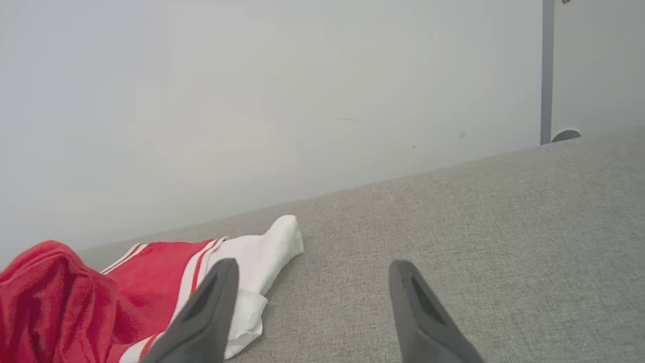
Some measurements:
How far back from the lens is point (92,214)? 62.7 centimetres
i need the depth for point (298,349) 20.5 centimetres
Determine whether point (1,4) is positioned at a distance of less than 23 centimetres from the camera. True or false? false
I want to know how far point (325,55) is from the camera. 51.1 centimetres
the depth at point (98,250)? 43.7 centimetres
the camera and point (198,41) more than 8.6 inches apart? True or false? true
